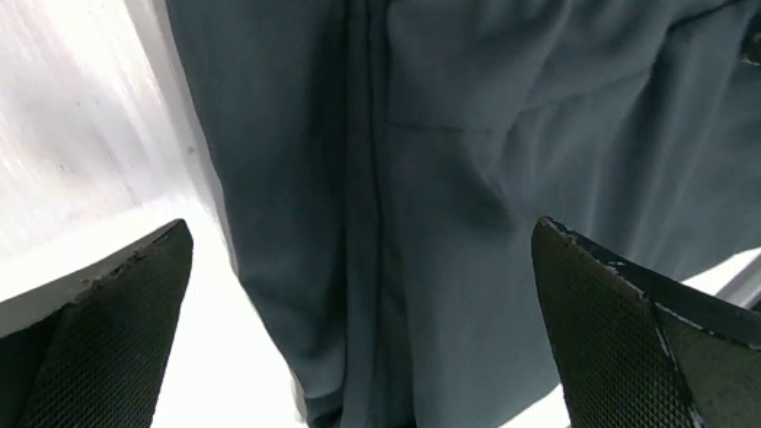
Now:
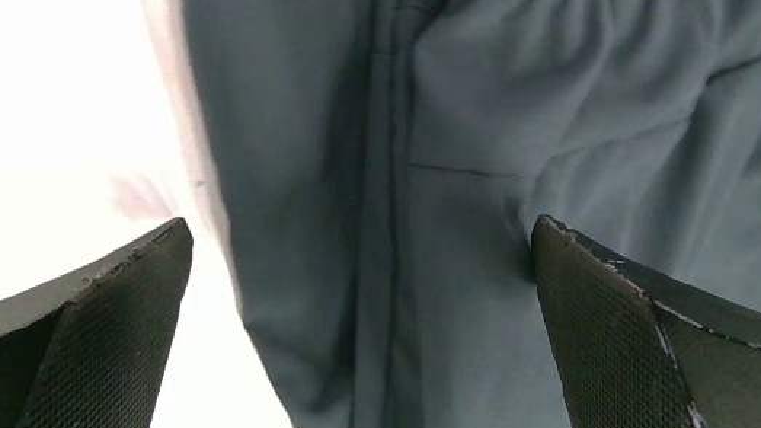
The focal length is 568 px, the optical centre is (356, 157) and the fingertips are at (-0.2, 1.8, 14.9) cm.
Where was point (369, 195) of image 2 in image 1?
[351, 155]
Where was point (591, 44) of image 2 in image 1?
[554, 2]
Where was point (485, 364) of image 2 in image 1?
[466, 305]
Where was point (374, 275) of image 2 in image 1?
[361, 231]
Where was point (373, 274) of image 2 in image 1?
[359, 230]
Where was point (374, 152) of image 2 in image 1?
[355, 115]
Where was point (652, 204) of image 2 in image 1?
[621, 151]
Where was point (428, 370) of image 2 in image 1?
[414, 315]
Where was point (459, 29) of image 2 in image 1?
out of view
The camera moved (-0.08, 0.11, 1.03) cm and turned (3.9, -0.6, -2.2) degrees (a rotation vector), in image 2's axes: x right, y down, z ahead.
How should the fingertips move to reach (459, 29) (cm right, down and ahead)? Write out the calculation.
Match in image 1: out of view, so can't triangulate
Estimated depth ≈ 13.6 cm
Right of the camera = (x - centre x) * depth / focal length = (459 - 356) * 13.6 / 568 = 2.5 cm
Down from the camera = (y - centre y) * depth / focal length = (29 - 157) * 13.6 / 568 = -3.1 cm
From the fingertips = (right, down, depth) - fingertips = (2.5, -3.1, 13.6) - (-0.2, 1.8, 14.9) = (2.7, -4.9, -1.3) cm
Would the fingertips close on that exact spot? no
